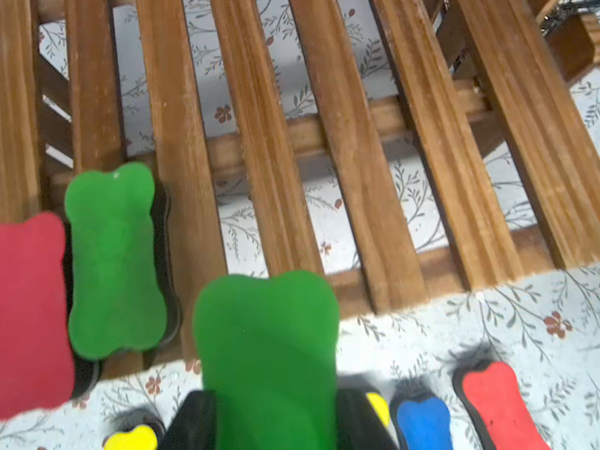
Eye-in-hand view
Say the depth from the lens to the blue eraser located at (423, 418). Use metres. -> Around 0.256 metres.
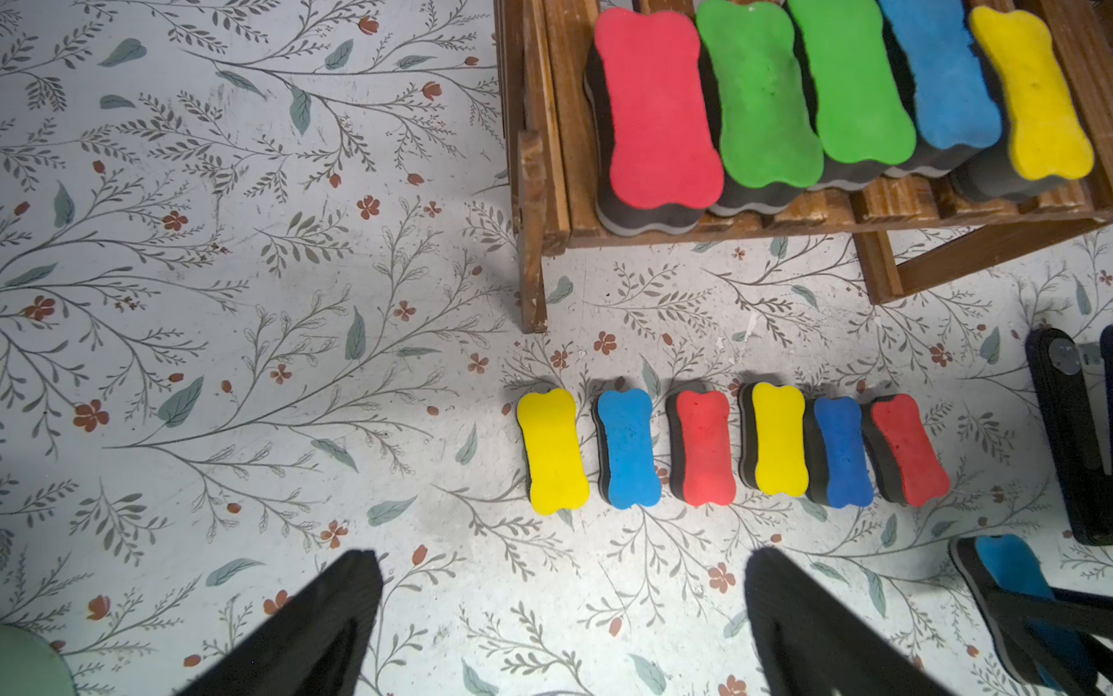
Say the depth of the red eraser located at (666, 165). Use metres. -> Around 0.122 metres.
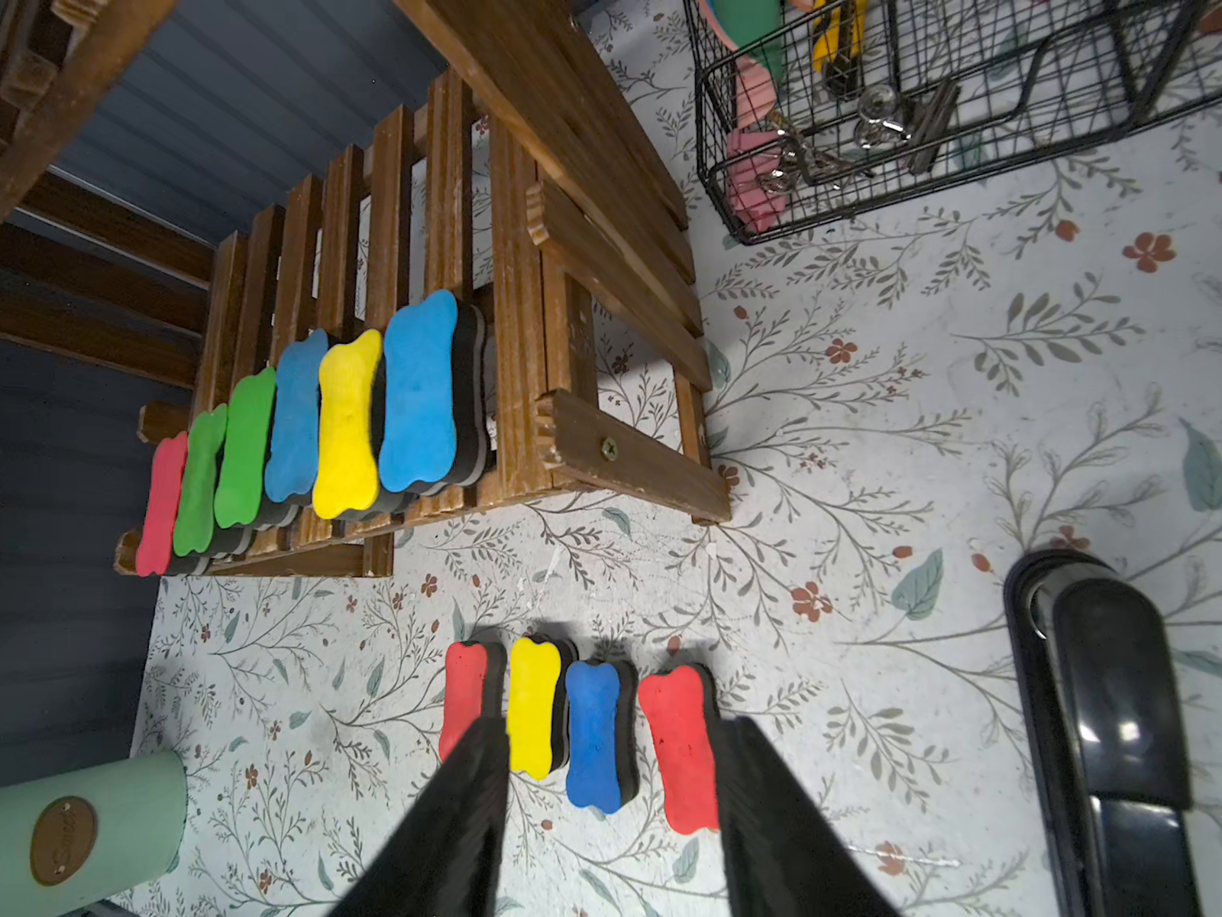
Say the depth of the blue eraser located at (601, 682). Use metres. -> Around 0.295 metres.
